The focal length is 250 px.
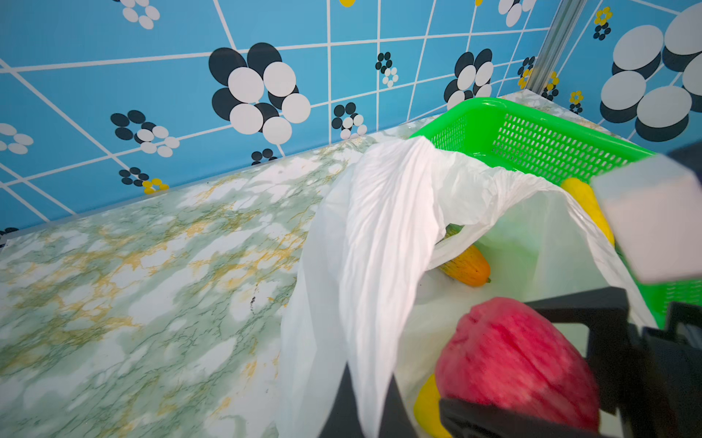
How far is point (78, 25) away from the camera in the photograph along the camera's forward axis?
0.30 meters

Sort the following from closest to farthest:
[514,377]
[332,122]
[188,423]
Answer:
[514,377]
[188,423]
[332,122]

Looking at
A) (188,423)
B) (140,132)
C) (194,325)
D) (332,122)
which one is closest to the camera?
(188,423)

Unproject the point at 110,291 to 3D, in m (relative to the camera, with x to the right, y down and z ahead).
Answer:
(-0.325, 0.105, 0.312)

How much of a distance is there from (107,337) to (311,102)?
0.43 metres

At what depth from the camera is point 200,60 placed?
370 mm

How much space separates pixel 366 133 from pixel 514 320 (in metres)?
0.51

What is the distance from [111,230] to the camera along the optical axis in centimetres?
37.5

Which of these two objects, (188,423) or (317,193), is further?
(317,193)

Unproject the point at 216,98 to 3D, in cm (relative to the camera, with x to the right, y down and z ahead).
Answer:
(-25.1, -16.4, 40.8)

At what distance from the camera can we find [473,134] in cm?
46.2

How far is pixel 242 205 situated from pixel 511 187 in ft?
1.26

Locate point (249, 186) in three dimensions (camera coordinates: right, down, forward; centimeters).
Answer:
(-20.9, -2.9, 43.6)

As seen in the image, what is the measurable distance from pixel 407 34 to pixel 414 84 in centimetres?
9.9

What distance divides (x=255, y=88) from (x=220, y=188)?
0.17 m

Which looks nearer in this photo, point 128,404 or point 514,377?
point 514,377

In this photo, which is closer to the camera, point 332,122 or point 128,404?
point 128,404

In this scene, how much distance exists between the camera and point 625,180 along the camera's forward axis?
0.08 m

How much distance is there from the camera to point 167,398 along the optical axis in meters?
0.24

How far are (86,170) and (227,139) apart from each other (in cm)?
21.0

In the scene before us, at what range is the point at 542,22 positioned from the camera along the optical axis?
598 millimetres

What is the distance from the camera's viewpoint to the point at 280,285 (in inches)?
12.44

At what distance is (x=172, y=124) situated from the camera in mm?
404
